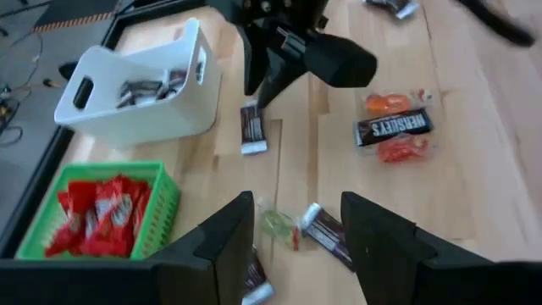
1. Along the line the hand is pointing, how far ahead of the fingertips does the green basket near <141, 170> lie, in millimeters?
182
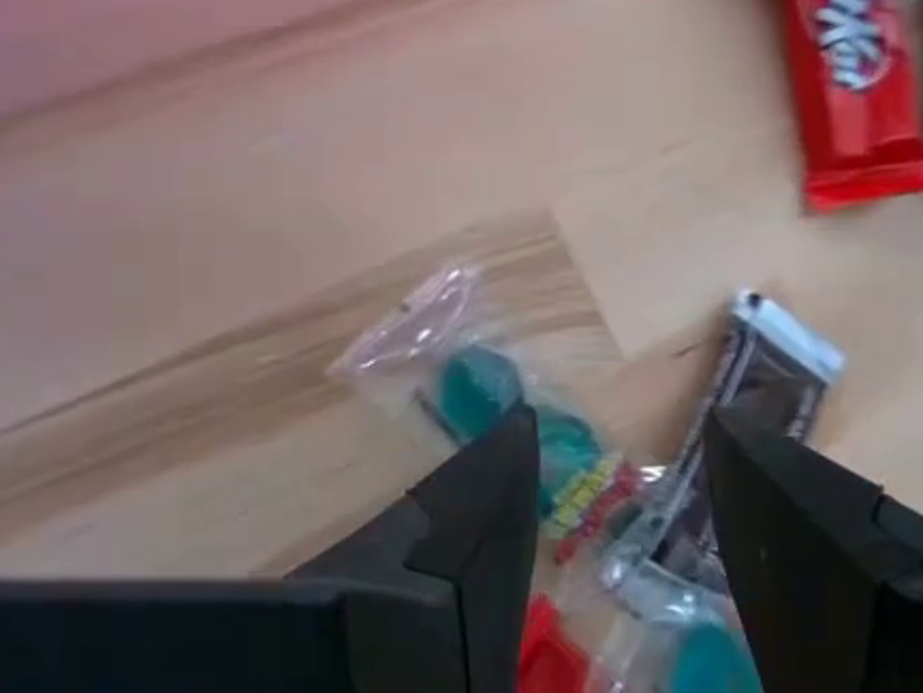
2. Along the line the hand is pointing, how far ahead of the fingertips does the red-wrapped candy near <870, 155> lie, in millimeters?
87
